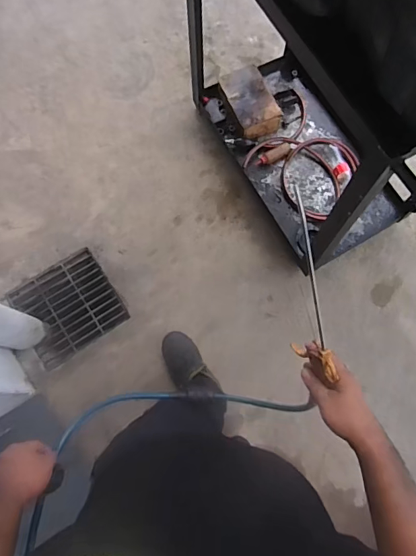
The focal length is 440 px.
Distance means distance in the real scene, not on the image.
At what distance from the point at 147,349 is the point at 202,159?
0.737 metres

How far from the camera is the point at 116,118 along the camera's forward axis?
5.909 feet

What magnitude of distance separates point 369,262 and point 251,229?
469 mm

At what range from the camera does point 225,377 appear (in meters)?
1.570

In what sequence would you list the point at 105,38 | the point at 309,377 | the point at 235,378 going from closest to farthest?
1. the point at 309,377
2. the point at 235,378
3. the point at 105,38

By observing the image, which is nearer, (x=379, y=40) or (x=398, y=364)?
(x=379, y=40)

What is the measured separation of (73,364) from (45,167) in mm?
718

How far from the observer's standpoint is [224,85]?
163.9cm

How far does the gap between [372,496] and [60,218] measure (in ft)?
4.740

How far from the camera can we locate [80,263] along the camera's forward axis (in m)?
1.582

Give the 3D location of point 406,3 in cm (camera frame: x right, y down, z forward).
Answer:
(29.2, -40.6, 59.0)

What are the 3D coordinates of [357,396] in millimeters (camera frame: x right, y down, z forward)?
(200, 156, 587)

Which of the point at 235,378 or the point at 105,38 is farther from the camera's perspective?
the point at 105,38

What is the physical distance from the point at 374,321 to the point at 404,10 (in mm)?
1225

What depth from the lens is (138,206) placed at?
1.696m

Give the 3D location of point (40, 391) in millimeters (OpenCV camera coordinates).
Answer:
(-530, 356, 1521)

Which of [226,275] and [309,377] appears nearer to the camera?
[309,377]

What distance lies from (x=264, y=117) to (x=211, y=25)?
617mm

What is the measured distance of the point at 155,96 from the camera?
1.816 m

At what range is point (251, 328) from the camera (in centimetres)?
157.6

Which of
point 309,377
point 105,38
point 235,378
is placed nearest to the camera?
point 309,377

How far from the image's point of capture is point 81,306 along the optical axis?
157.3cm

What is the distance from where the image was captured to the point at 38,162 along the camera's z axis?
166.7 centimetres
